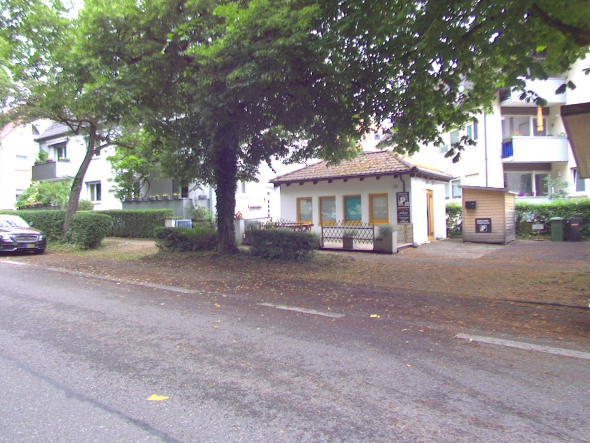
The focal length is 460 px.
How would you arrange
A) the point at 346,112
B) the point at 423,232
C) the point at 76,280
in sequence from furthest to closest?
the point at 423,232 → the point at 346,112 → the point at 76,280

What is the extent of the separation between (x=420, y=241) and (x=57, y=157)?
26.6 meters

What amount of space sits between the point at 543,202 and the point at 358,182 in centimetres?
967

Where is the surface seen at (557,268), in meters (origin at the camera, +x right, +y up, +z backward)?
(6.05, -1.04, -11.02)

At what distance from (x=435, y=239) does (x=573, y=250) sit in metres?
5.42

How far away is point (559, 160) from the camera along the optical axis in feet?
72.6

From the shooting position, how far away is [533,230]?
65.1 feet

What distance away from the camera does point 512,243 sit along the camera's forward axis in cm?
1822

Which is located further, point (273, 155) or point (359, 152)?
point (359, 152)

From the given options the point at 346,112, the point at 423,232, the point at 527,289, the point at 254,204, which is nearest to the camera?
the point at 527,289

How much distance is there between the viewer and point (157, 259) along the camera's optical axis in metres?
13.4

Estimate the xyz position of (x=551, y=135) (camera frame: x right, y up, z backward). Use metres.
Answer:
(12.60, 4.14, -23.13)

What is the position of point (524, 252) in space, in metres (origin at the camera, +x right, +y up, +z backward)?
(7.14, -0.92, -14.77)

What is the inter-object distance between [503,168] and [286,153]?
1268 cm

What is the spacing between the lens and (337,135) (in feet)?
42.9

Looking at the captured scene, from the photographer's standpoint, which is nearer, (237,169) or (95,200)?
(237,169)

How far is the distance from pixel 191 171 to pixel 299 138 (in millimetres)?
4614

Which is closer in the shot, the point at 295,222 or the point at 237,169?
the point at 237,169

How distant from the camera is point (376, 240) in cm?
1516

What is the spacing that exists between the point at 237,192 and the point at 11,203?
33472mm

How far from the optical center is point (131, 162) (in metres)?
22.6

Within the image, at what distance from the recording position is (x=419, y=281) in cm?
978

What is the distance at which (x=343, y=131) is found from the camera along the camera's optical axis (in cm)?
1348
